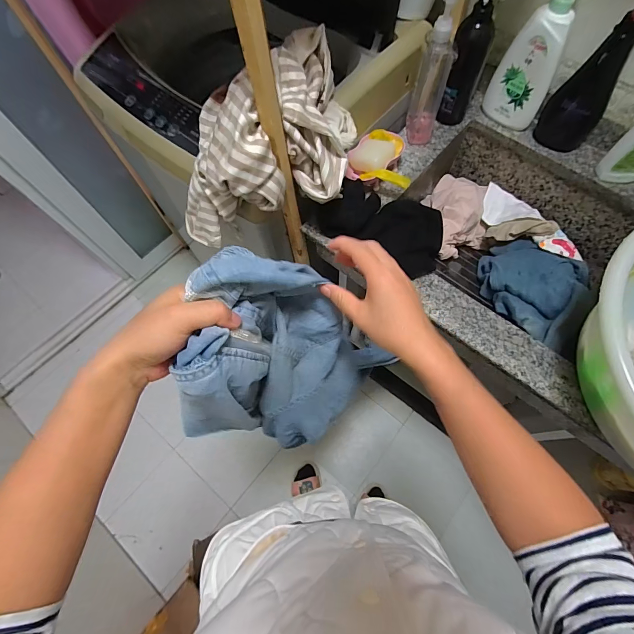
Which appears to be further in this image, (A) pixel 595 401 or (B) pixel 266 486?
(B) pixel 266 486

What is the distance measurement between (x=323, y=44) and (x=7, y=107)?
3.023 feet

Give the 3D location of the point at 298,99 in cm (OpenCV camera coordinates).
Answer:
(-2.2, -30.1, 46.7)

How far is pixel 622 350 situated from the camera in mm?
367

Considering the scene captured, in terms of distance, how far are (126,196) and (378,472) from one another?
139.6cm

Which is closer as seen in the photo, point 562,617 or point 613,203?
point 562,617

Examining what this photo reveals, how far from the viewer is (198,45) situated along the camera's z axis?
817mm

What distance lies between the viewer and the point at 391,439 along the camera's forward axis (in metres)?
1.221

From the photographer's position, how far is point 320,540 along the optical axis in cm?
29.9

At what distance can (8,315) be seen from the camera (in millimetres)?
1390

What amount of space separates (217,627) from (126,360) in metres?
0.188

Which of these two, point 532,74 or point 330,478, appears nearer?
point 532,74

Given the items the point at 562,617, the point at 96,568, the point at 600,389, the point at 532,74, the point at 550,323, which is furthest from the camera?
the point at 96,568

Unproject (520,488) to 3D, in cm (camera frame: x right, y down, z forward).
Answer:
(16.5, 13.7, 26.4)

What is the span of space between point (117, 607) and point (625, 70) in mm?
1768

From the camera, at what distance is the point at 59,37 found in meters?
0.783

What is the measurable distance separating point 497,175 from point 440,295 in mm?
456

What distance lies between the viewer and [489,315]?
56.5 cm

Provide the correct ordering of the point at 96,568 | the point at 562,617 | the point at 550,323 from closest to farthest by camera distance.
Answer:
the point at 562,617 < the point at 550,323 < the point at 96,568

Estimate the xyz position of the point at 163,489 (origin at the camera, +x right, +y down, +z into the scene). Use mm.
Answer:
(-526, 599, 1221)

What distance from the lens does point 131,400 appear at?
290mm

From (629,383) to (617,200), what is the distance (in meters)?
0.529

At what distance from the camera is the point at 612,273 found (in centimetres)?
40.9
